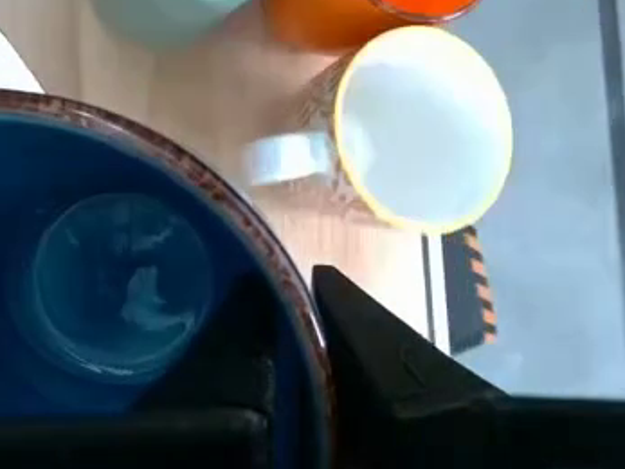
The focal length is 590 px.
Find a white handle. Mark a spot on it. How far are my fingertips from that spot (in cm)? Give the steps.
Where the fingertips would meet: pixel (286, 296), depth ≈ 10.9 cm
White handle: pixel (285, 157), depth ≈ 24.3 cm
Ahead = object depth − fingertip depth = 24.3 − 10.9 = 13.4 cm
Right of the fingertips ≈ 1.3 cm
Down from the fingertips ≈ -3.4 cm
Distance = √(ahead² + right² + down²) = √(13.4² + 1.3² + (-3.4)²) = 13.9 cm
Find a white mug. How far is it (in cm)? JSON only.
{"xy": [393, 157], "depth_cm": 24.5}
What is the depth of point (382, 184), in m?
0.243
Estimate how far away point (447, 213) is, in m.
0.247
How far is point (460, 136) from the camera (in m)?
0.260
